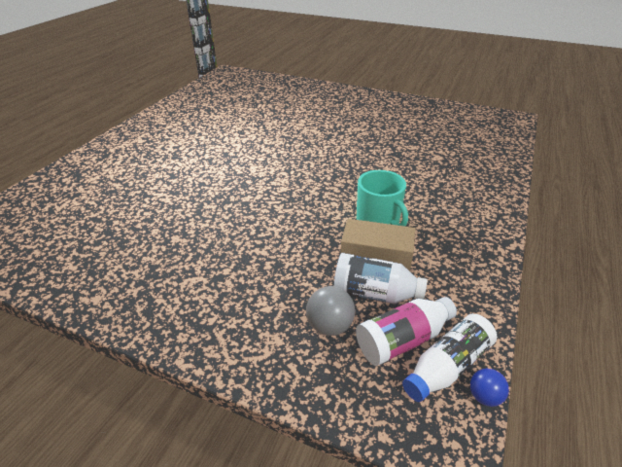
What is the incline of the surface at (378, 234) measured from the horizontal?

~0 degrees

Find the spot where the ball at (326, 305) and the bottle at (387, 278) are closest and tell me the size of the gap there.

~16 millimeters

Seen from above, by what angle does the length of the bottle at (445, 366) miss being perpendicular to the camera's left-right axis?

~50 degrees

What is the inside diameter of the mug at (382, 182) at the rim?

~73 millimeters

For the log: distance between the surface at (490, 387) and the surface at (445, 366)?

~53 millimeters

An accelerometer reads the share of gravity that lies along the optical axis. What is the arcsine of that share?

~40 degrees

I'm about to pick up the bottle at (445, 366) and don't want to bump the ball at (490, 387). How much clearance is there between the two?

~10 millimeters

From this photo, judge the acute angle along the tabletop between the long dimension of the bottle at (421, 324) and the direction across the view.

~28 degrees

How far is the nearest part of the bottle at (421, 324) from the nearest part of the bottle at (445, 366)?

~7 millimeters

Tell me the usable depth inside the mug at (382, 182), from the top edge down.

~74 millimeters

